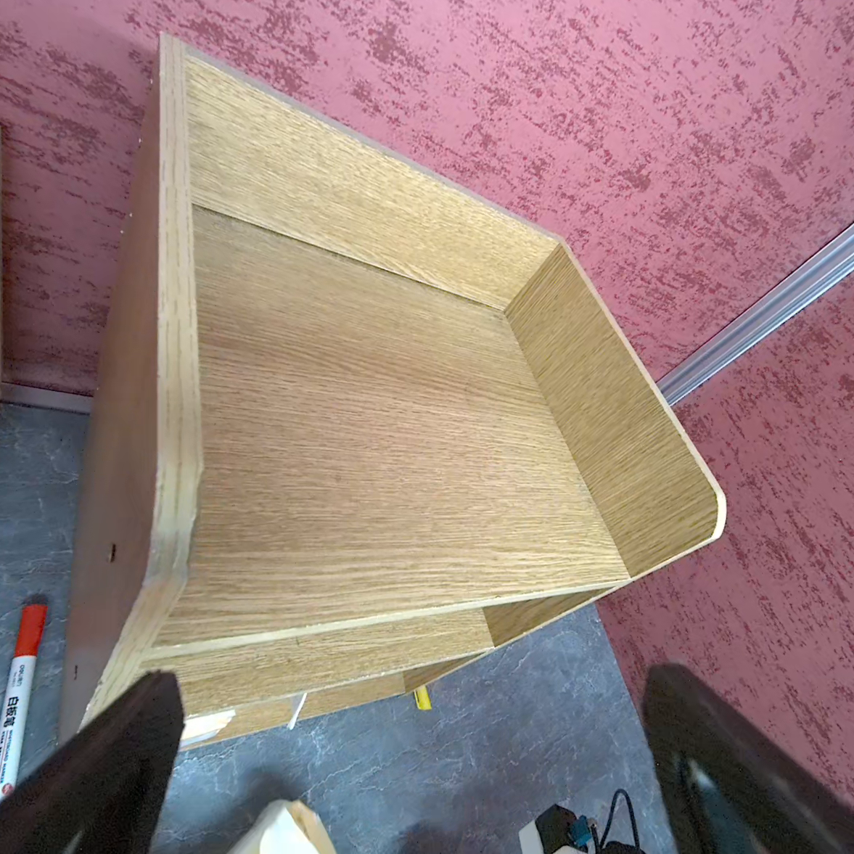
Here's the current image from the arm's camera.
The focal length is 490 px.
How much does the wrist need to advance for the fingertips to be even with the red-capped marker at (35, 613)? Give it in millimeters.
228 millimeters

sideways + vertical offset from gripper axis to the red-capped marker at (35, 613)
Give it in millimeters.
left by 312 millimeters; down by 230 millimeters

